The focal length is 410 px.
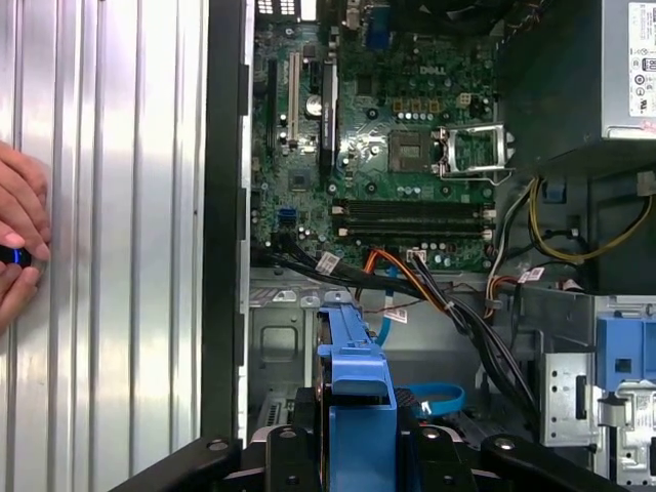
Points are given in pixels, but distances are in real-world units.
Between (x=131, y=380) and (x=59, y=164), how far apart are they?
0.755 ft

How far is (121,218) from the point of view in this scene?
0.409 metres

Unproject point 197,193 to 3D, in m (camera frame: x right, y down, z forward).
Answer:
(-0.130, -0.058, 0.413)

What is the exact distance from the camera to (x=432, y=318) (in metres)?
0.424

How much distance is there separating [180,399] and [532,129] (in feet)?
1.376

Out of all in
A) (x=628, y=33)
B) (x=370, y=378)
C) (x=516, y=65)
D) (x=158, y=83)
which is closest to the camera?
(x=370, y=378)

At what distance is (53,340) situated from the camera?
403 mm

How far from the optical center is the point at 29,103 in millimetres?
406

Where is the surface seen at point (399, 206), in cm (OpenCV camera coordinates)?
(7.2, -4.3, 39.8)

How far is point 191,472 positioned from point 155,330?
1.126ft

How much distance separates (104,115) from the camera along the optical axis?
41.0cm

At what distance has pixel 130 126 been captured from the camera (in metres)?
0.411

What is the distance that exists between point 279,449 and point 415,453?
35 millimetres

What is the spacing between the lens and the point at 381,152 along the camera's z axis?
1.327 feet

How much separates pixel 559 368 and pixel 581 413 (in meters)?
0.034

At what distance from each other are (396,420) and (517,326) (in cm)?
25.3

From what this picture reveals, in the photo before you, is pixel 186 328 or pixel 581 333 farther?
pixel 186 328

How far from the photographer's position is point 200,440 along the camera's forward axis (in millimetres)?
110

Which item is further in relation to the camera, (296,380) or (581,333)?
(296,380)

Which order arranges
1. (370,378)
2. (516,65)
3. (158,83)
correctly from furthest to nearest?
(158,83) > (516,65) > (370,378)

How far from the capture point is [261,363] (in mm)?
407

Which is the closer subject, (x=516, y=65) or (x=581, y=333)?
(x=581, y=333)

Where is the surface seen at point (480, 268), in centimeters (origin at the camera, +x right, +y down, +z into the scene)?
(15.6, 1.8, 40.9)
